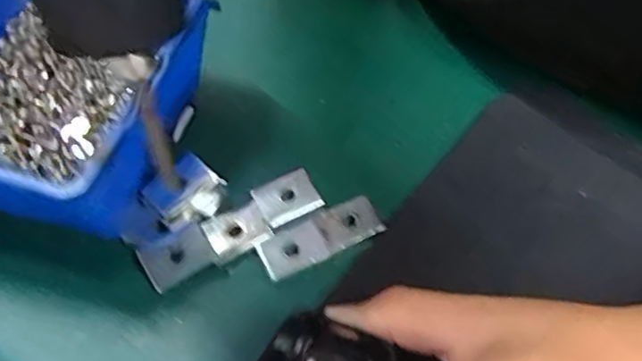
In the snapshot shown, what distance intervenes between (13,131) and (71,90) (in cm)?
3.0

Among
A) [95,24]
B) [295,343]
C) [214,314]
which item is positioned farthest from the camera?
[214,314]

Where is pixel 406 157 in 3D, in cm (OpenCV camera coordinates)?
(4.3, -1.0, 28.4)

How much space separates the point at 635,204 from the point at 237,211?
0.608 feet

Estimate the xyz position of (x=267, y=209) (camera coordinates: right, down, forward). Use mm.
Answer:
(-23, 14, 260)

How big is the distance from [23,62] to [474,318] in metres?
0.234

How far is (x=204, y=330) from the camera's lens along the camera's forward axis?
23.5 cm

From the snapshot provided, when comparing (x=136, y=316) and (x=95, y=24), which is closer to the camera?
(x=95, y=24)

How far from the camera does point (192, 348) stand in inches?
9.17

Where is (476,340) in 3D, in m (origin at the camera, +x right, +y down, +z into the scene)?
(0.049, 0.051, 0.175)

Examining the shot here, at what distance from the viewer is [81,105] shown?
0.885 ft

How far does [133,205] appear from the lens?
0.258 metres

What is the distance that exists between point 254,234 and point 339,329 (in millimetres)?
69

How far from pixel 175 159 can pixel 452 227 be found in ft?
0.419

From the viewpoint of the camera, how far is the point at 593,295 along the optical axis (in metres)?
0.237

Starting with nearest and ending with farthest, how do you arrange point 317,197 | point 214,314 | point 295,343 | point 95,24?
point 95,24 < point 295,343 < point 214,314 < point 317,197

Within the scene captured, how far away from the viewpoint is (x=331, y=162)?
283 mm

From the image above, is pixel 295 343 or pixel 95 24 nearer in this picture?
pixel 95 24

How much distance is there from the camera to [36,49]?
0.952 ft

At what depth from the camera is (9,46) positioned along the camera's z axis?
0.287m

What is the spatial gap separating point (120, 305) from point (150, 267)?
0.82 inches

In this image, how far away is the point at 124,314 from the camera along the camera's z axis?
0.243 metres
